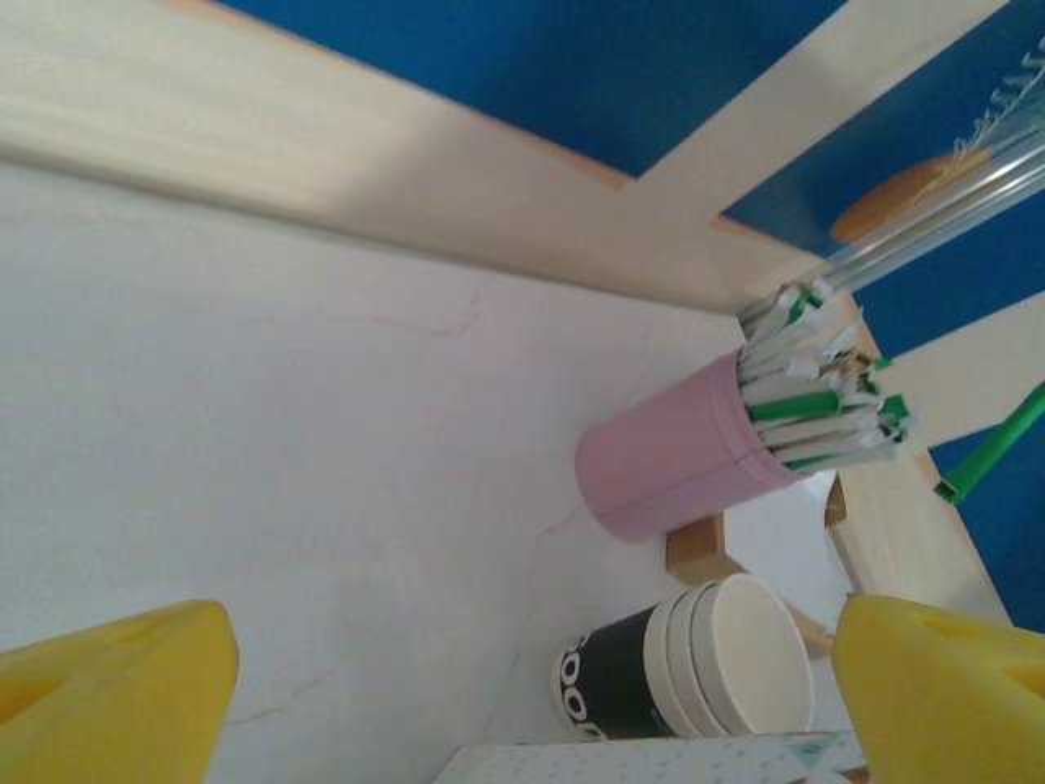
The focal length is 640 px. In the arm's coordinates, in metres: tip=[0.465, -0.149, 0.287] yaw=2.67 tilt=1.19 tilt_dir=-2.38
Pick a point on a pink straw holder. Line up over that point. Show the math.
Pink straw holder: pixel (678, 449)
Going straight down, the gripper lands at: (122, 769)
Gap right in the picture ~ 0.269 m
Gap up in the picture ~ 0.201 m
Picture right, in the arm's axes = (cos(yaw), sin(yaw)) = (cos(2.67), sin(2.67)) = (-0.891, 0.454)
Picture up, in the arm's axes = (-sin(yaw), cos(yaw)) = (-0.454, -0.891)
Move = gap right * picture right + gap up * picture up = 0.269 * (-0.891, 0.454) + 0.201 * (-0.454, -0.891) = (-0.331, -0.057) m
Goal = tip + move = (0.465, -0.149) + (-0.331, -0.057) = (0.134, -0.206) m
Length of the move = sqrt((-0.331)**2 + (-0.057)**2) = 0.336 m
Lined up already (within 0.02 m)? 0.336 >= 0.02, so no
